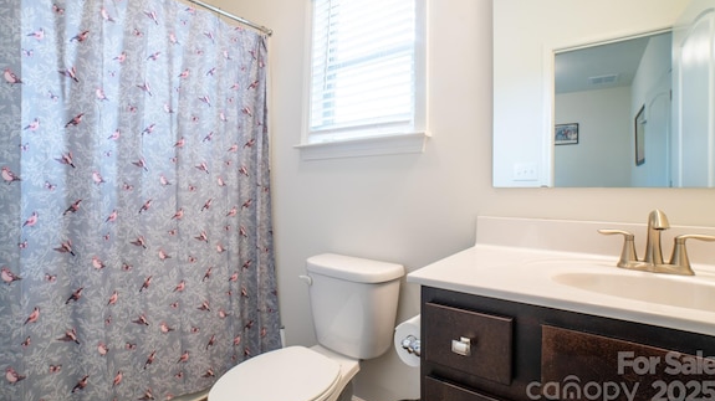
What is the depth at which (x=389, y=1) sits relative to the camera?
4.87 ft

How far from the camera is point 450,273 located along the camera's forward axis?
0.85 meters

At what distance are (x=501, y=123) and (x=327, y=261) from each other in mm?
865

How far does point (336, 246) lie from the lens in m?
1.64

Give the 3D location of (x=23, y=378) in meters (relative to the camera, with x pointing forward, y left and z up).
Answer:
(1.14, 1.15, -0.61)

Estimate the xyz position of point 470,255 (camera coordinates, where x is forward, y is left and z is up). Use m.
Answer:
(1.08, -0.35, -0.17)

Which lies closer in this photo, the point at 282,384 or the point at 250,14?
the point at 282,384

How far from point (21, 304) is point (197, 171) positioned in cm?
78

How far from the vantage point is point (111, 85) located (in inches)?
52.4

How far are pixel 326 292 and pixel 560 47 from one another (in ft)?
3.99

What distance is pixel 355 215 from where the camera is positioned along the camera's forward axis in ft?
5.16

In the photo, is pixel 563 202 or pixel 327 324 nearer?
pixel 563 202

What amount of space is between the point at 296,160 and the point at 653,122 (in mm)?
1415

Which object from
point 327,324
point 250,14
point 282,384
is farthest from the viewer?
point 250,14

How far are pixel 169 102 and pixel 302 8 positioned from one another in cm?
83

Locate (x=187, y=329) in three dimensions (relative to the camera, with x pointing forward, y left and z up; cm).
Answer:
(159, 80, -61)

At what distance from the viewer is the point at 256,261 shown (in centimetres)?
183

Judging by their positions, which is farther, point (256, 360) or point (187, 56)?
point (187, 56)

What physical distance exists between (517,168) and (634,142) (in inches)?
12.4

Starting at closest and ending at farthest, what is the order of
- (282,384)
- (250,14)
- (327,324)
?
(282,384) → (327,324) → (250,14)

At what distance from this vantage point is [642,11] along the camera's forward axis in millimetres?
1013

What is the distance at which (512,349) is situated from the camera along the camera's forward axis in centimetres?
71

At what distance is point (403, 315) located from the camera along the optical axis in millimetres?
1424
